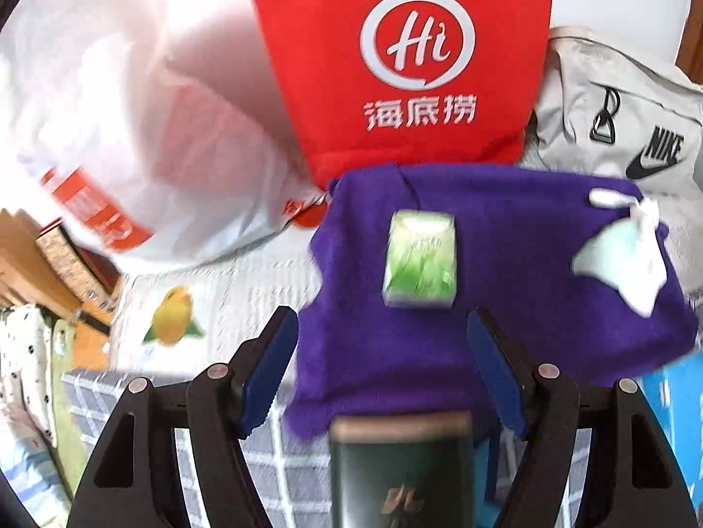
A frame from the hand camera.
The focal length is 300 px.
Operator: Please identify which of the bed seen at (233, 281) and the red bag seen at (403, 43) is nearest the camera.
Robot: The red bag.
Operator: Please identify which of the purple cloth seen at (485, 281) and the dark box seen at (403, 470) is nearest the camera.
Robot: The dark box.
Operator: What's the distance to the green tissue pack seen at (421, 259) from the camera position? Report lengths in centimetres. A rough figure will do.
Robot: 23 centimetres.
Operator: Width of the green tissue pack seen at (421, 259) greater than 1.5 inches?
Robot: Yes.
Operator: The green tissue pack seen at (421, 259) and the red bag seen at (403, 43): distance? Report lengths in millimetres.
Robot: 165 millimetres.
